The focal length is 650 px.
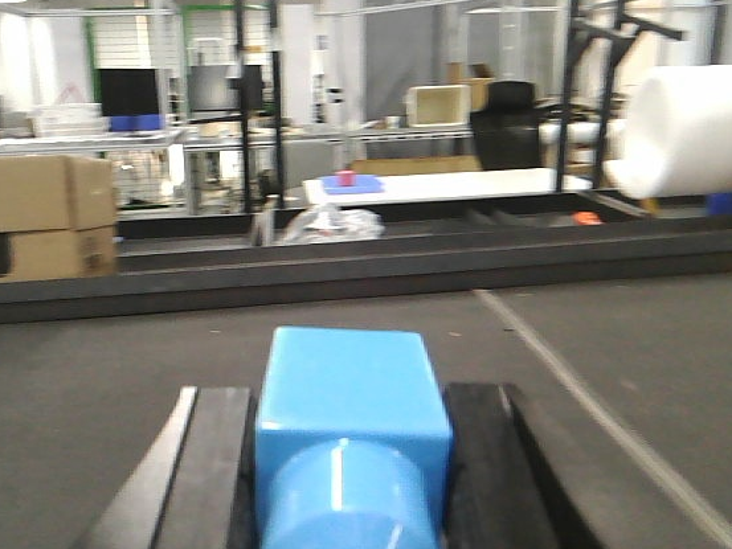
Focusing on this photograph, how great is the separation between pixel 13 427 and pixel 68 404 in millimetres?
70

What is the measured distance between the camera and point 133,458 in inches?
28.65

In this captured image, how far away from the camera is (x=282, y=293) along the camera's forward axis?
1.17 m

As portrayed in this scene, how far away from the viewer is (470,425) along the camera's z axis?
0.10m

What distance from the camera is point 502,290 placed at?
4.032 ft

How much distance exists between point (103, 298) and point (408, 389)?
112.0 cm

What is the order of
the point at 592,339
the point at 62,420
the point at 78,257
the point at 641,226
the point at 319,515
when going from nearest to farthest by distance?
1. the point at 319,515
2. the point at 62,420
3. the point at 592,339
4. the point at 78,257
5. the point at 641,226

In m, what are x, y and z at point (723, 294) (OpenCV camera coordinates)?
(0.619, 0.034, 1.172)

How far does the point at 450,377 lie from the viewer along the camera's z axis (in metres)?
0.90

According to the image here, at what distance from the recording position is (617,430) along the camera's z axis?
77.3 cm

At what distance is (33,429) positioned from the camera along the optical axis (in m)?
0.80

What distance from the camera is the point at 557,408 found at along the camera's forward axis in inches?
32.23

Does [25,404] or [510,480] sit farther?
[25,404]

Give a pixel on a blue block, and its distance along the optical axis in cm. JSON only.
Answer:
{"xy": [346, 389], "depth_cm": 10.1}

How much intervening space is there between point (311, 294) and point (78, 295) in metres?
0.40

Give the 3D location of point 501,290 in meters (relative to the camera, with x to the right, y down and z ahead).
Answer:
(0.250, 0.029, 1.229)

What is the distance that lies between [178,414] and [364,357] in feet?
0.10

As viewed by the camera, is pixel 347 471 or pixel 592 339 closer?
pixel 347 471
